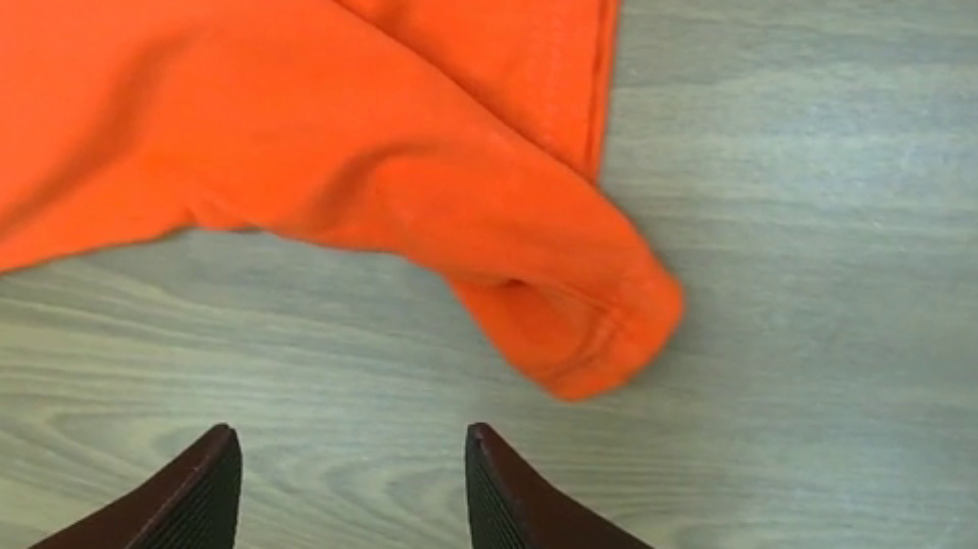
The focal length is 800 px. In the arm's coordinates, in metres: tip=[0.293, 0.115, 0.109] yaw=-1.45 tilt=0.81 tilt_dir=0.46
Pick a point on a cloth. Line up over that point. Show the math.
Cloth: pixel (5, 56)
Spot straight below the gripper: (468, 366)
Gap right in the picture ≈ -0.163 m
Gap up in the picture ≈ 0.103 m
Picture right, in the arm's axes = (cos(yaw), sin(yaw)) = (cos(-1.45), sin(-1.45)) = (0.121, -0.993)
Picture up, in the arm's axes = (-sin(yaw), cos(yaw)) = (0.993, 0.121)
Move = gap right · picture right + gap up · picture up = -0.163 · (0.121, -0.993) + 0.103 · (0.993, 0.121) = (0.083, 0.174) m
Goal = tip + move = (0.293, 0.115) + (0.083, 0.174) = (0.376, 0.289) m
Length of the move = √(0.083² + 0.174²) = 0.193 m
Already lined up (within 0.02 m)? 0.193 ≥ 0.02, so no
